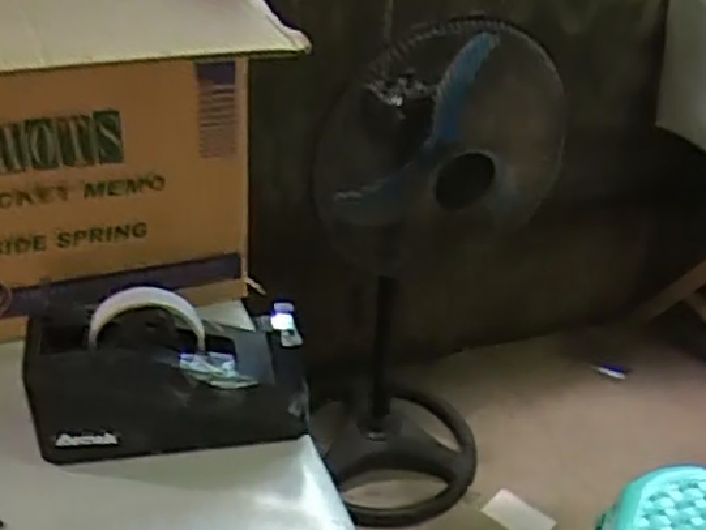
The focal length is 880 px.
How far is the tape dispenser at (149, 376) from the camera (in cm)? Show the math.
Opposite edges: (23, 385), (303, 355)
Physical size ≈ 21.1 cm
Size in the image = √((303 - 23)² + (385 - 355)²) = 282 px
Depth = focal length × physical size / size in the image = 880 × 21.1 / 282 = 65.8 cm
